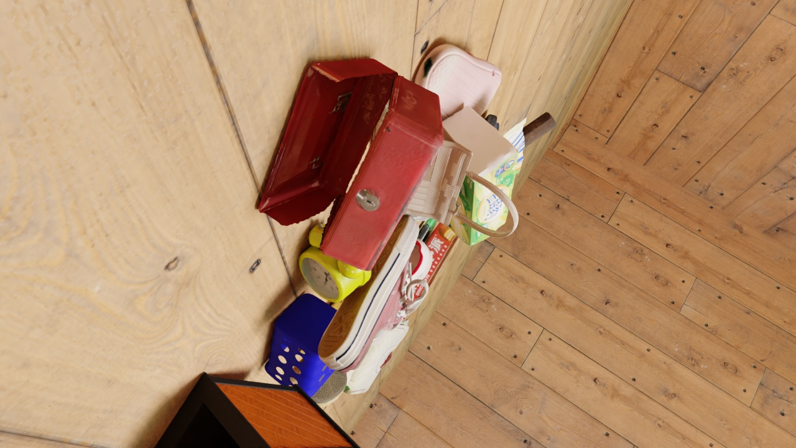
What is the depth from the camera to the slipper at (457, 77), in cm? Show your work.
Edge pixels: (418, 66), (490, 102)
Actual span across the line of sight ≈ 10.9 cm
Span in the image = √((490 − 418)² + (102 − 66)²) = 80 px
Focal length ≈ 570 px
Distance = focal length × actual span ÷ span in the image = 570 × 10.9 ÷ 80 = 77.7 cm
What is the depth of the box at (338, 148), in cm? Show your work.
Edge pixels: (416, 84), (323, 252)
Actual span across the line of sight ≈ 18.1 cm
Span in the image = √((416 − 323)² + (252 − 84)²) = 192 px
Distance = focal length × actual span ÷ span in the image = 570 × 18.1 ÷ 192 = 53.7 cm
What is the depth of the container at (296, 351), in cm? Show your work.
Edge pixels: (308, 293), (308, 396)
Actual span across the line of sight ≈ 14.4 cm
Span in the image = 396 − 293 = 103 px
Distance = focal length × actual span ÷ span in the image = 570 × 14.4 ÷ 103 = 79.7 cm
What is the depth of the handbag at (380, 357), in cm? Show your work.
Edge pixels: (403, 321), (351, 394)
Actual span across the line of sight ≈ 20.8 cm
Span in the image = √((403 − 351)² + (394 − 321)²) = 90 px
Distance = focal length × actual span ÷ span in the image = 570 × 20.8 ÷ 90 = 131.7 cm
